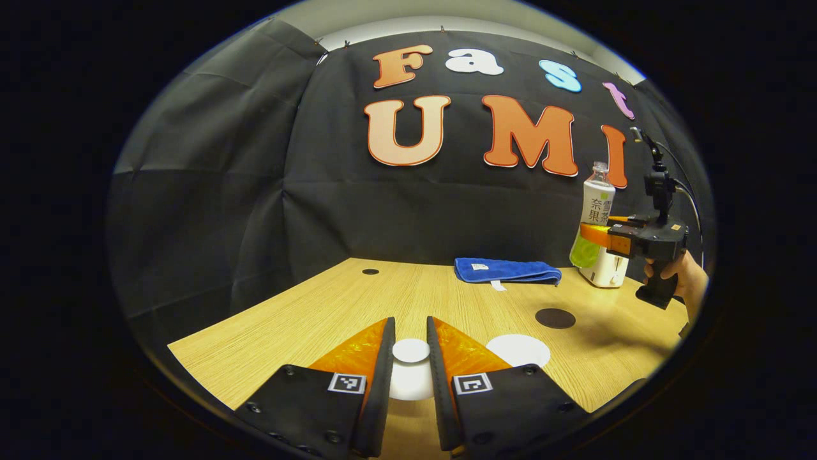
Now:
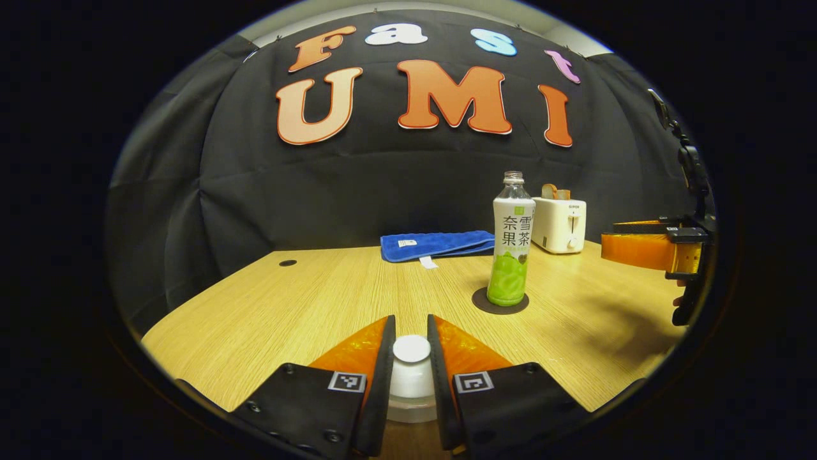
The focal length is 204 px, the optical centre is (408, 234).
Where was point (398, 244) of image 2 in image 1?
[472, 267]
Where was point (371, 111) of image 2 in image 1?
[459, 142]
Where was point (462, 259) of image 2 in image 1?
[525, 285]
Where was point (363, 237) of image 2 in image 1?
[440, 257]
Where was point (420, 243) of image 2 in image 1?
[491, 268]
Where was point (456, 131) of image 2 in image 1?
[532, 172]
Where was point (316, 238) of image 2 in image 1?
[396, 252]
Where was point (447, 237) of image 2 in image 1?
[513, 265]
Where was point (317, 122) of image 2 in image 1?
[409, 146]
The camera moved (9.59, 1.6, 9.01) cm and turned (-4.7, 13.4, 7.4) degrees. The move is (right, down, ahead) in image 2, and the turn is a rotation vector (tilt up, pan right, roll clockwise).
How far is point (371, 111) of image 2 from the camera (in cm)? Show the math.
Match in image 1: (459, 142)
Lens distortion: too large to triangulate
Estimated depth ~ 50.7 cm
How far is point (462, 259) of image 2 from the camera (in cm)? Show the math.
Match in image 1: (525, 285)
Lens distortion: too large to triangulate
Estimated depth ~ 51.7 cm
